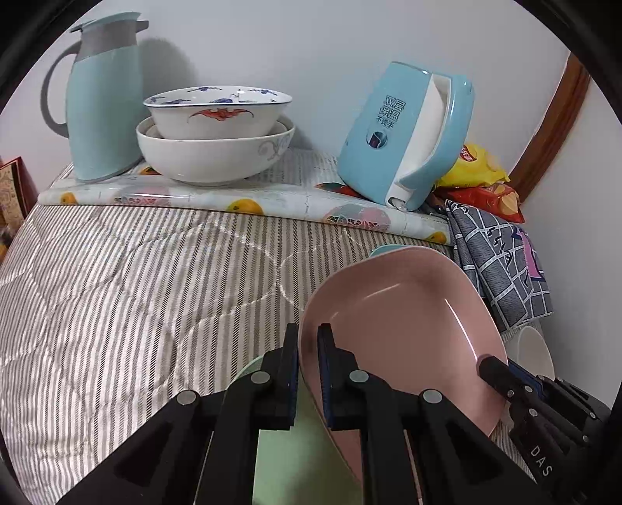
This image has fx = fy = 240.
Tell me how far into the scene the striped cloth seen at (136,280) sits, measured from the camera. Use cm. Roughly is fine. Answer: 17 centimetres
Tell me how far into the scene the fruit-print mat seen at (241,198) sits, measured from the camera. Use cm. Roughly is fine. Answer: 23 centimetres
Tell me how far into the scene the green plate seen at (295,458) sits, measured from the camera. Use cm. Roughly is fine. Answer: 12 centimetres
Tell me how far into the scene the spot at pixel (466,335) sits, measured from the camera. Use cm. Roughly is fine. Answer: 15 centimetres
